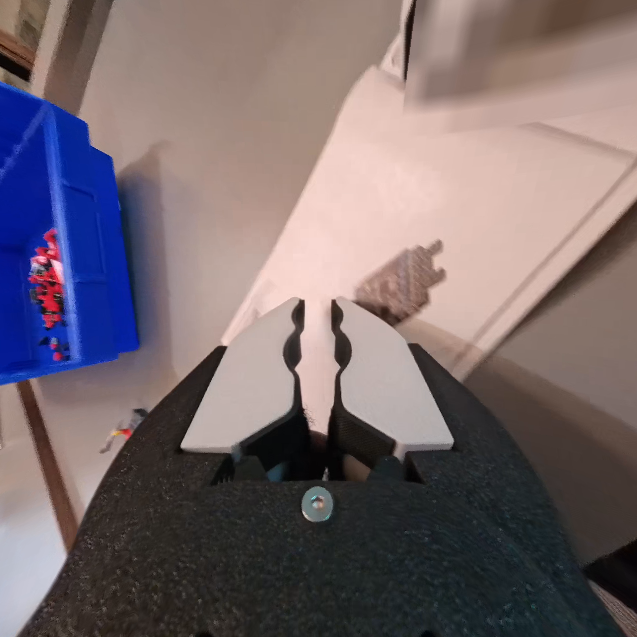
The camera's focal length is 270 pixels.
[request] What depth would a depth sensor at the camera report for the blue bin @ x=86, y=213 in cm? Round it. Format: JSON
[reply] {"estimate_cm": 21}
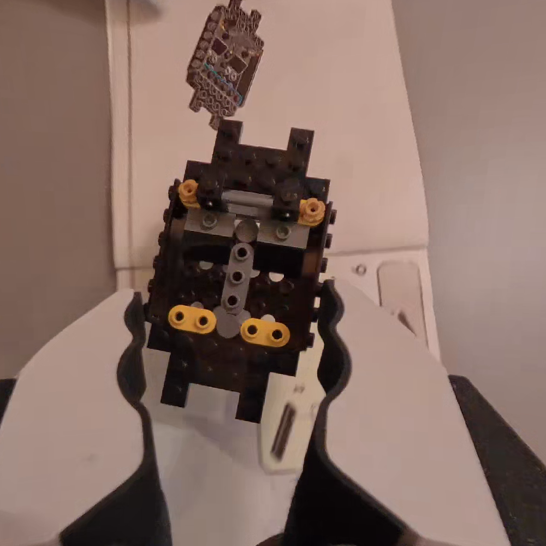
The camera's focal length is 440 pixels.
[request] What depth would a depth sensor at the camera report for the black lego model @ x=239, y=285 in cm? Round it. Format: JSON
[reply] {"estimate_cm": 14}
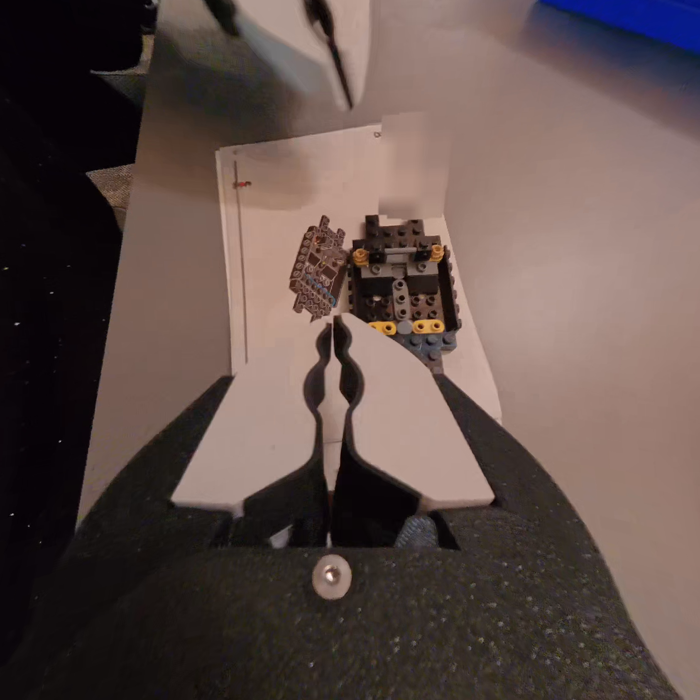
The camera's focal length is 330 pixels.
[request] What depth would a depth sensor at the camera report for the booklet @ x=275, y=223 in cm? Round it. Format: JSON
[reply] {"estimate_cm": 19}
